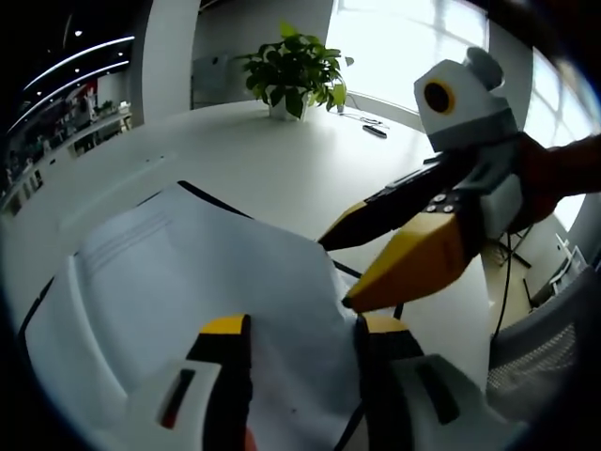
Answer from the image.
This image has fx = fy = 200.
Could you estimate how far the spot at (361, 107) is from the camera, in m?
1.816 m

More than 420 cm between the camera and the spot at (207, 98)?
No

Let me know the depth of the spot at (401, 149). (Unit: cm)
57.2 cm

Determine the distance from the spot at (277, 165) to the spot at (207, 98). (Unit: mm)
3225 mm

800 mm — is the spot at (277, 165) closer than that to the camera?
Yes

